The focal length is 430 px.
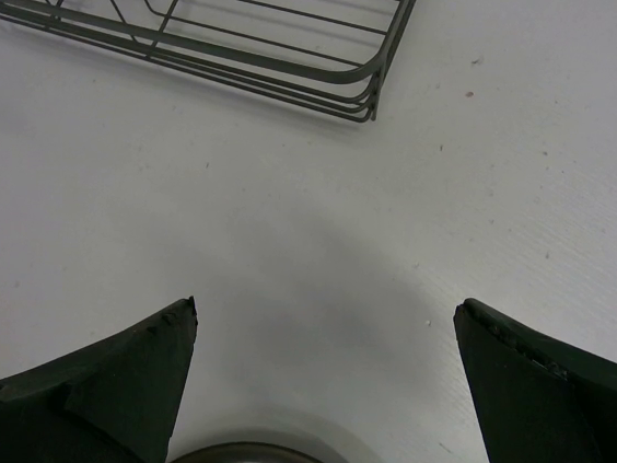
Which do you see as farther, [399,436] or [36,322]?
[36,322]

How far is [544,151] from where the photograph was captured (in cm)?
29.2

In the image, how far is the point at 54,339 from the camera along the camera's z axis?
34.0 centimetres

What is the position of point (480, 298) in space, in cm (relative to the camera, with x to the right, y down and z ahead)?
(11.5, 4.5, 28.2)

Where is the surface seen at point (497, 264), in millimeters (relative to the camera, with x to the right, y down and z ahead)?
(127, 22, 284)

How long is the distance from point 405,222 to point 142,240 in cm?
20.3

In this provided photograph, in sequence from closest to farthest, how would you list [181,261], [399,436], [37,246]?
1. [399,436]
2. [181,261]
3. [37,246]

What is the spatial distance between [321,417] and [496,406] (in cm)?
20.1

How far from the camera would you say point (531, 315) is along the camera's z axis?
0.274 m

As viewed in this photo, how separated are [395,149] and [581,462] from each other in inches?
10.33

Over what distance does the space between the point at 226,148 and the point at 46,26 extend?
20.7 centimetres

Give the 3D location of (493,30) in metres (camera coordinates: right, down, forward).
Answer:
(0.138, -0.151, 0.316)

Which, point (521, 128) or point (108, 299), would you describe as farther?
point (108, 299)

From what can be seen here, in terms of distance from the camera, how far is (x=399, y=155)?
1.024ft

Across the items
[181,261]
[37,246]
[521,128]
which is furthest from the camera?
[37,246]

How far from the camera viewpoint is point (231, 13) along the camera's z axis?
0.361 metres

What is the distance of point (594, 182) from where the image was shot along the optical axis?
0.281m

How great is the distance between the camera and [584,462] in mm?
71

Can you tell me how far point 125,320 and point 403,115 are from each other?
26.1 cm

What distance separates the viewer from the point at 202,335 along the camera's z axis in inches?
12.45

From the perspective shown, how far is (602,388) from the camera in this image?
6.8cm

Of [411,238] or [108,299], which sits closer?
[411,238]

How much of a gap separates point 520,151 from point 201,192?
0.238 metres
